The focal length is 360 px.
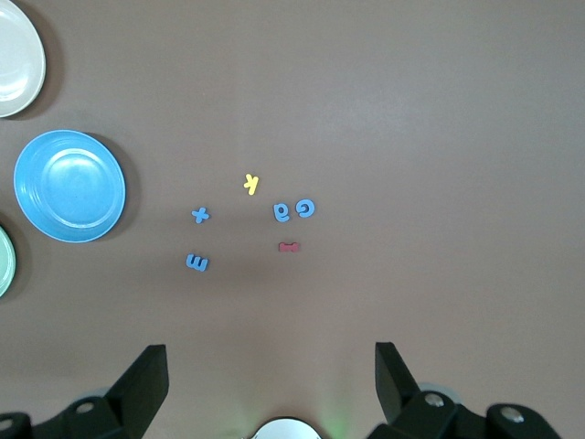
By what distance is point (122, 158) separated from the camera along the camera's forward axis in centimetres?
62.9

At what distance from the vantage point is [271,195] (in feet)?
2.07

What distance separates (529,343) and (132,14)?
36.44 inches

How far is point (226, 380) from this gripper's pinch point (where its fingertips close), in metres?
0.61

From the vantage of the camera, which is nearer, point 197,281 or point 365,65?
point 365,65

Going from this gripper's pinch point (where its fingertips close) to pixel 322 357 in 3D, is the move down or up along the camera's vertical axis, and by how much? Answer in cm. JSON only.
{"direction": "down", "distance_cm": 20.5}

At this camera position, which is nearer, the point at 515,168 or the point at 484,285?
the point at 515,168

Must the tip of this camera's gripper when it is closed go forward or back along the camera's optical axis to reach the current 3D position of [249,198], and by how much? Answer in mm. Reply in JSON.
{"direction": "forward", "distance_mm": 471}

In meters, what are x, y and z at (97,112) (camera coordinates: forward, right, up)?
(0.616, -0.346, 0.191)

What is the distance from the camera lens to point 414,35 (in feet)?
1.89

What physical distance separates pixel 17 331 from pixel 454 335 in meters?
0.86

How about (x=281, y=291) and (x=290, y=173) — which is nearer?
(x=290, y=173)

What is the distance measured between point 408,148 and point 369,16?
0.23 m

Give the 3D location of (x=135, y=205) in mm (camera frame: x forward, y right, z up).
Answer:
(644, -290, 29)

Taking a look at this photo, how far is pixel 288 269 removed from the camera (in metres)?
0.66

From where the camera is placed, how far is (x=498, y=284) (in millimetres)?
648

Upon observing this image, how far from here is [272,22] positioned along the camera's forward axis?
22.83 inches

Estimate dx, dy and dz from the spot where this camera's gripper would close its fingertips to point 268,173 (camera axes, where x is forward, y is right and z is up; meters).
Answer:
(0.462, -0.035, 0.144)

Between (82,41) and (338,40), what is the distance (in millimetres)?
433

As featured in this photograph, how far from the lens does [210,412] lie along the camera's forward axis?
2.349 ft

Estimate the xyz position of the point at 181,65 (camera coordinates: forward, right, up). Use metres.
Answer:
(0.597, -0.192, 0.264)

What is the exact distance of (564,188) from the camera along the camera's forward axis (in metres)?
0.61

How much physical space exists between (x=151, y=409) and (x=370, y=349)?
611mm

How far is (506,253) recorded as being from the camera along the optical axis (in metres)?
0.64

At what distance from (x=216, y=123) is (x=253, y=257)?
0.809 feet
